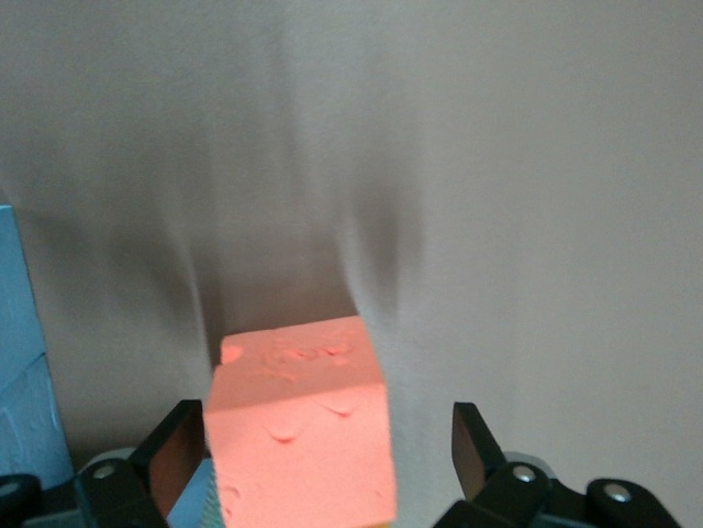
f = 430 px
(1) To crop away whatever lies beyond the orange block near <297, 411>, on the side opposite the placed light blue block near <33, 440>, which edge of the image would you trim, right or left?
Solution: Right.
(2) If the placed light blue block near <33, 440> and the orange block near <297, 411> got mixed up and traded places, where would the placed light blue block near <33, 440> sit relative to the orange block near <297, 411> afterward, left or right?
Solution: Right.
